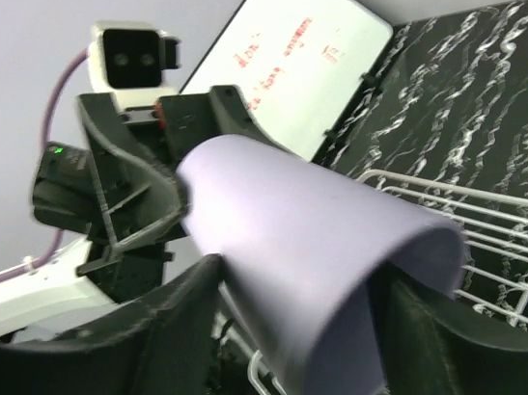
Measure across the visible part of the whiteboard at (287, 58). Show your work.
Actual size ≈ 28.5 cm
Edge pixels: (231, 21), (349, 99)
Size in the image = sqrt((349 - 231)^2 + (99 - 21)^2) = 141 px
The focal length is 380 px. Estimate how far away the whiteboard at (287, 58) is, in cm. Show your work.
Depth = focal length * actual size / size in the image = 380 * 28.5 / 141 = 76.8 cm
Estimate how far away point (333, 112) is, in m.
0.779
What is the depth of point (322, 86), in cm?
77.7
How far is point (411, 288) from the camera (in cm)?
10.2
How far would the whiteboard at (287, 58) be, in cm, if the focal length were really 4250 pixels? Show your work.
Depth = focal length * actual size / size in the image = 4250 * 28.5 / 141 = 859.0 cm
